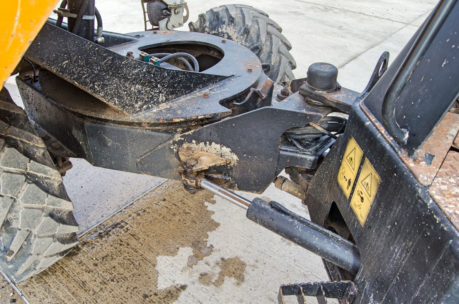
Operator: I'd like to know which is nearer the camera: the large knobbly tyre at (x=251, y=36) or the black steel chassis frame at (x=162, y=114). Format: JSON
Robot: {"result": "black steel chassis frame"}
